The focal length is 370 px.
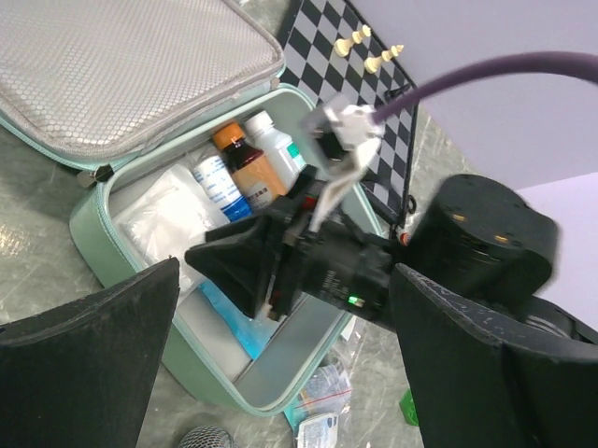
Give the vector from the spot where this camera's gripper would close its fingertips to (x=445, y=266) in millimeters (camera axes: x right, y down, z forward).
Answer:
(84, 4, 44)

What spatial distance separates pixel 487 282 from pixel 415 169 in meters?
0.533

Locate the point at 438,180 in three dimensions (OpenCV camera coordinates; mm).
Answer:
(291, -94, 753)

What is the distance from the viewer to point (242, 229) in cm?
30.2

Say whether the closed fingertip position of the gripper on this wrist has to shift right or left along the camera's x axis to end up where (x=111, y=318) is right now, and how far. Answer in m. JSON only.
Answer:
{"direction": "left", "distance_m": 0.044}

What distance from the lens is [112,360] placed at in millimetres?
98

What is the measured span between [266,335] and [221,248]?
0.462ft

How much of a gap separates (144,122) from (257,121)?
0.523ft

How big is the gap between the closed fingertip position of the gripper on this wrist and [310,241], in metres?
0.076

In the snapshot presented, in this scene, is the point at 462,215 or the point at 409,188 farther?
the point at 409,188

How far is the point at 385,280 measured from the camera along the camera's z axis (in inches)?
9.18

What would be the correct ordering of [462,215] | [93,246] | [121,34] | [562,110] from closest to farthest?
1. [462,215]
2. [93,246]
3. [121,34]
4. [562,110]

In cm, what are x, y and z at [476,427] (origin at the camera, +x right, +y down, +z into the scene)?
(3.8, 4.3, 7.7)

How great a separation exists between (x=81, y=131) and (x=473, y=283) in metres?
0.245

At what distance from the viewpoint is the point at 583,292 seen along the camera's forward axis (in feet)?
2.479

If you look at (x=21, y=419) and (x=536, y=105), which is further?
(x=536, y=105)

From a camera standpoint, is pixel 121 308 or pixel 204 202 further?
pixel 204 202

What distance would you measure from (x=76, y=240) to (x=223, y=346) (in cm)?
15.5

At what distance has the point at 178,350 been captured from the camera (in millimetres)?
268

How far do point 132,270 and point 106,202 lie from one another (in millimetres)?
46

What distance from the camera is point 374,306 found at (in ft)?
0.783

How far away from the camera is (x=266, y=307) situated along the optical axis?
275 millimetres

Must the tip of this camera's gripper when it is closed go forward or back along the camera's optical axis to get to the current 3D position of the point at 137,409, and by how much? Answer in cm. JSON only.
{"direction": "back", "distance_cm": 3.6}

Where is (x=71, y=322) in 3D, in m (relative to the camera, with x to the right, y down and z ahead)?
(-0.053, 0.022, 0.084)

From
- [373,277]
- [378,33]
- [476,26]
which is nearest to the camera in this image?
[373,277]

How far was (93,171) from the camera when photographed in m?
0.223

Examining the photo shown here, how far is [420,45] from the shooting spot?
64.6 cm
